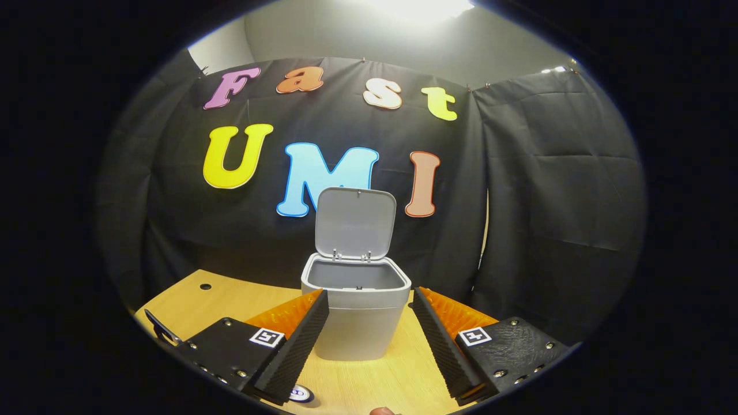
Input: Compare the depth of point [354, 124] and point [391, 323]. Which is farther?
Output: Point [354, 124]
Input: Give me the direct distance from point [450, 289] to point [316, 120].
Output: 43.9in
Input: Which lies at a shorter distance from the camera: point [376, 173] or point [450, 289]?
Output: Point [376, 173]
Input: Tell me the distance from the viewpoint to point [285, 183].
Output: 24.6in
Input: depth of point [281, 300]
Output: 22.7in
